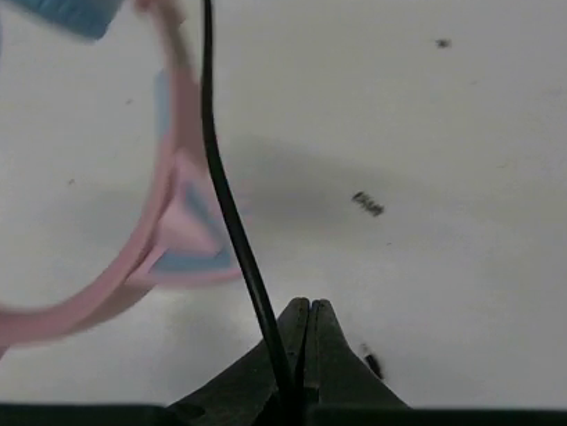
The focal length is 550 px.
Which sits closer to the camera, the spot at (455,58) or the spot at (301,317), in this frame?
Looks like the spot at (301,317).
Estimate the distance from the camera to the spot at (413,129).
It's about 472mm away.
what depth is the spot at (545,89) at
Around 460mm.
Depth of the spot at (510,339) from the viewer?
The depth is 401mm.
I'd like the distance from the camera to the spot at (140,385).
446mm.
